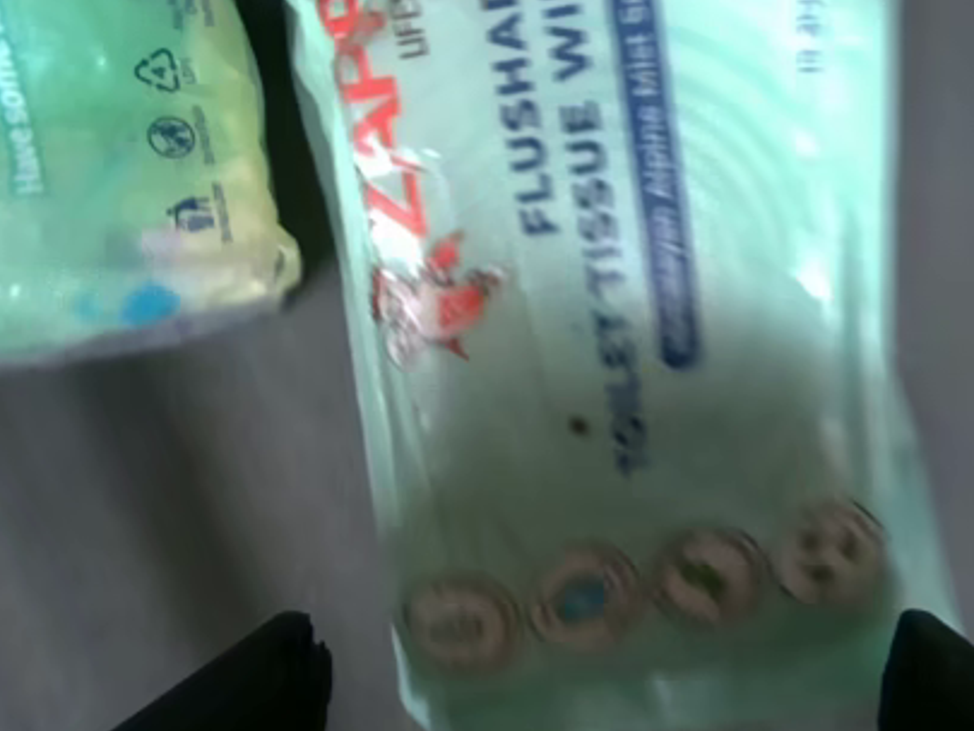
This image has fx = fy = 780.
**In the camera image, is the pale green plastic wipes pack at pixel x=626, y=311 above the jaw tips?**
yes

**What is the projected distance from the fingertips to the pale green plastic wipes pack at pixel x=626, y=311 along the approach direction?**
roughly 0.7 centimetres

